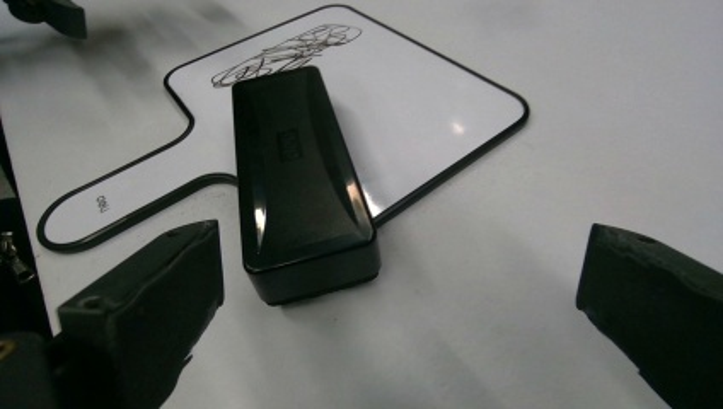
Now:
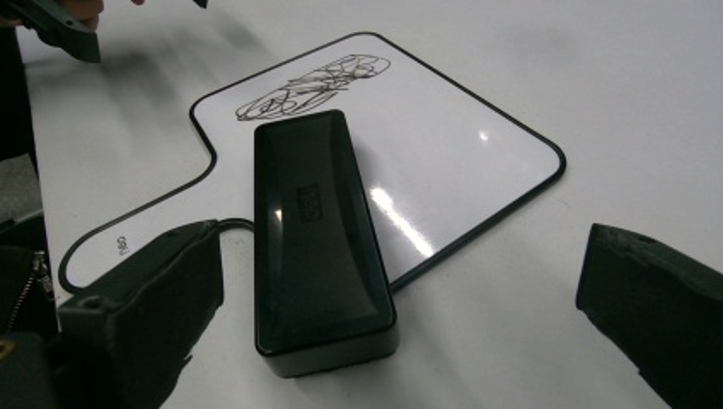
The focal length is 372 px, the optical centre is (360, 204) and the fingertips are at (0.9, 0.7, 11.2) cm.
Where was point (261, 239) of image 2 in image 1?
[244, 180]
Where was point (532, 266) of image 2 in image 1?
[502, 200]
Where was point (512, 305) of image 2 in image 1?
[485, 234]
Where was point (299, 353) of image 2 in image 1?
[285, 270]
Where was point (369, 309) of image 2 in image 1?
[351, 228]
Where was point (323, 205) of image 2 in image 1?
[303, 146]
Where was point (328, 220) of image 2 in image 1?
[308, 158]
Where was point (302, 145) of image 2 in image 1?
[279, 97]
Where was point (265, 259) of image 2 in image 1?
[248, 195]
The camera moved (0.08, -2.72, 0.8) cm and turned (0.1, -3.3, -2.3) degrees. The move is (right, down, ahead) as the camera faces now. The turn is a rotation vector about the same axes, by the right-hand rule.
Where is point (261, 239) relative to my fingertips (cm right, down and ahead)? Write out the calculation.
Same point in image 1: (244, 180)
Lens distortion: small
With the camera's turn undone = (244, 180) rotated by (-0.1, 3.3, 2.3) degrees = (268, 177)
Shift in y = 177 - 239 = -62 px
Pixels from centre = 177 - 204 = -27 px
Depth = (focal length * move down - pixels from centre * move ahead) / shift = (372 * (-2.72) - (-27) * 0.8) / (-62) = (-1011.84 - (-21.6)) / (-62) = -990.24 / (-62) = 16.0 cm
Right of the camera = (x - centre x) * depth / focal length = (261 - 360) * 16.0 / 372 = -4.3 cm
Down from the camera = (y - centre y) * depth / focal length = (239 - 204) * 16.0 / 372 = 1.5 cm
Offset = (right, down, depth) - fingertips = (-4.3, 1.5, 16.0) - (0.9, 0.7, 11.2) = (-5.2, 0.8, 4.8) cm
Between the fingers? no
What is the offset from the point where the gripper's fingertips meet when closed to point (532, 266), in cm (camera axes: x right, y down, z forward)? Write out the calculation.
Same point in image 1: (502, 200)
Lens distortion: small
With the camera's turn undone = (502, 200) rotated by (-0.1, 3.3, 2.3) degrees = (527, 207)
Shift in y = 207 - 266 = -59 px
Pixels from centre = 207 - 204 = 3 px
Depth = (focal length * move down - pixels from centre * move ahead) / shift = (372 * (-2.72) - 3 * 0.8) / (-59) = (-1011.84 - 2.4) / (-59) = -1014.24 / (-59) = 17.2 cm
Right of the camera = (x - centre x) * depth / focal length = (532 - 360) * 17.2 / 372 = 8.0 cm
Down from the camera = (y - centre y) * depth / focal length = (266 - 204) * 17.2 / 372 = 2.9 cm
Offset = (right, down, depth) - fingertips = (8.0, 2.9, 17.2) - (0.9, 0.7, 11.2) = (7.1, 2.2, 6.0) cm
Between the fingers? no
